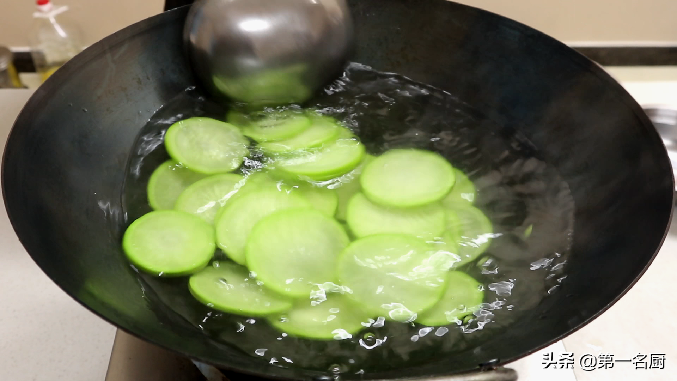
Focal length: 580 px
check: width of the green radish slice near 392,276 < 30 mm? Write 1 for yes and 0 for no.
0
